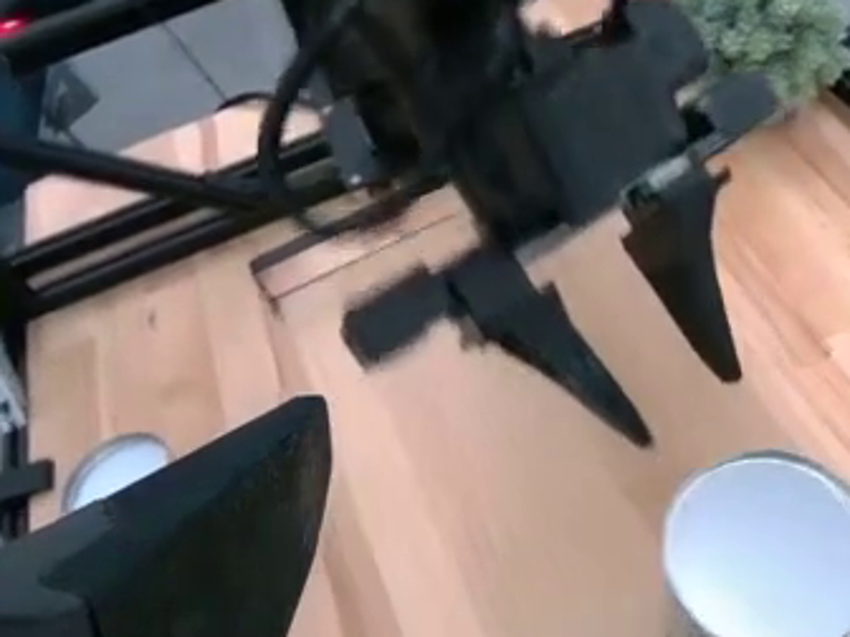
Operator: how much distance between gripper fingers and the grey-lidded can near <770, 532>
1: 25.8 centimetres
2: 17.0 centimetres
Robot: 2
